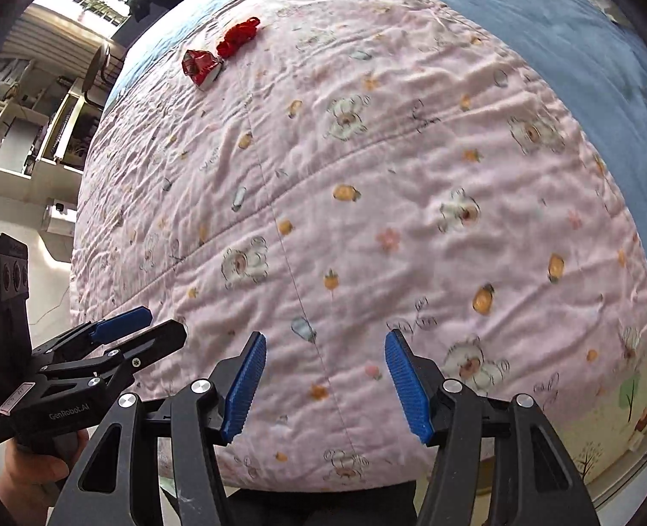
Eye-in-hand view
The distance from the camera to the spot at pixel x=266, y=166 comes out to 10 in.
In the depth comparison of the spot at pixel x=111, y=330 and the spot at pixel x=207, y=337, the closer one is the spot at pixel x=111, y=330.
The photo places the spot at pixel x=475, y=326 at a depth of 7 in.
The distance from the camera to the spot at pixel x=499, y=296 is 7 in.
The distance between the lens and the spot at pixel x=371, y=275 is 8 in.
